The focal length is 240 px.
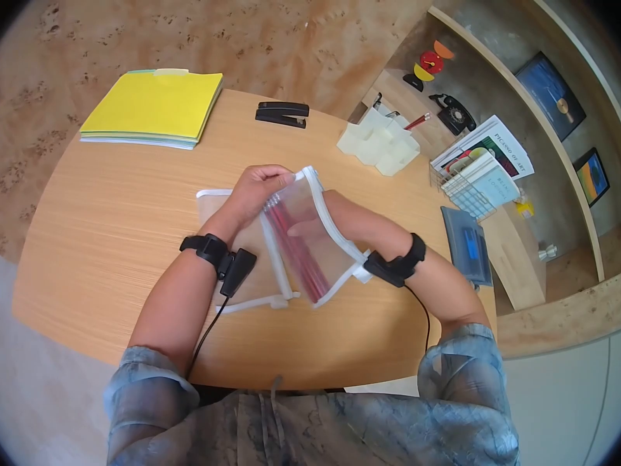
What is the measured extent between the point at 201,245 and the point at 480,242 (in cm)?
72.2

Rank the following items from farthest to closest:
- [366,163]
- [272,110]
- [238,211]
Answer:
[366,163], [272,110], [238,211]

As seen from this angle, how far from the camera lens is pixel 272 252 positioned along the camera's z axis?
1.248 feet

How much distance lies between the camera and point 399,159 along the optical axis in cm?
54.7

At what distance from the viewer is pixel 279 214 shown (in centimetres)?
38.6

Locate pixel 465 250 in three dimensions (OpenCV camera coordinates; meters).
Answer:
(0.430, 0.044, 0.559)

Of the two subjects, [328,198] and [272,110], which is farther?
[272,110]

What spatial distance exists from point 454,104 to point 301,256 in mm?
1117

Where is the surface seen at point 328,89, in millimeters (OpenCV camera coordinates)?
(107, -809, 1173)

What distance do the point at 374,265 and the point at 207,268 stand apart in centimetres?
24.1

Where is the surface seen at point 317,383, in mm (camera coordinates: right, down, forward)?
(13, 242, 332)

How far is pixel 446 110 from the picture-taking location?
886 mm

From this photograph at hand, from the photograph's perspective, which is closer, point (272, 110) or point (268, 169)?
point (268, 169)

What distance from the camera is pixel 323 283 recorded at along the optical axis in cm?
37.9

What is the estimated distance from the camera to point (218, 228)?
0.998 feet

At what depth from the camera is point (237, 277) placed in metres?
0.321

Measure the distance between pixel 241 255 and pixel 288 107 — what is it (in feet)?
1.161

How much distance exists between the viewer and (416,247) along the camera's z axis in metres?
0.299

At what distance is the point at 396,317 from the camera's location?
41.8cm

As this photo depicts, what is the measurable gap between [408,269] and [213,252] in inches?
10.47

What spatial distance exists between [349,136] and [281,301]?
0.392 meters

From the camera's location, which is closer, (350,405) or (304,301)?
(350,405)

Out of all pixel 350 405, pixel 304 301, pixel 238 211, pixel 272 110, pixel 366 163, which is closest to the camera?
pixel 350 405
